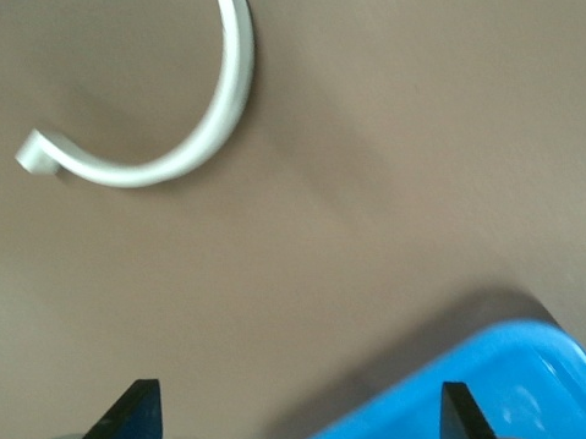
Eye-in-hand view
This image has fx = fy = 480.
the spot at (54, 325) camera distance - 14.5 in.
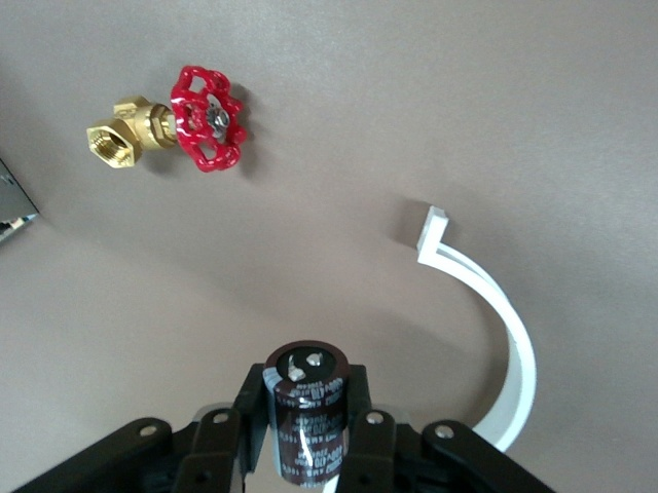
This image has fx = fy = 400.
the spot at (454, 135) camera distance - 8.2 in.
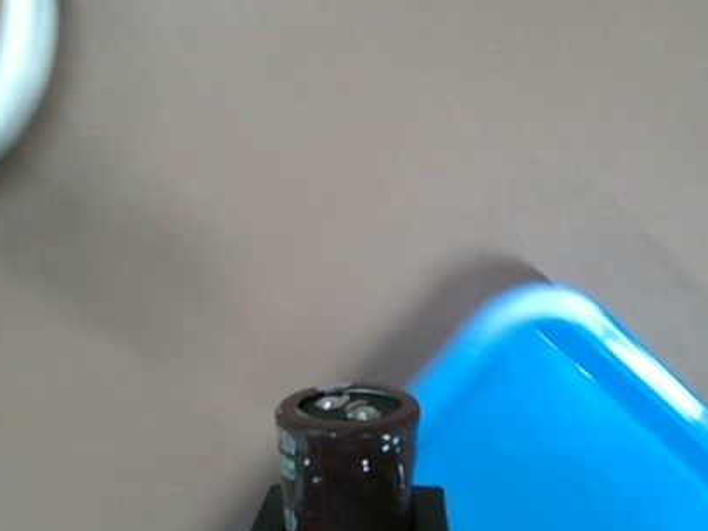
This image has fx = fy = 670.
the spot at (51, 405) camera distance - 11.2 in.
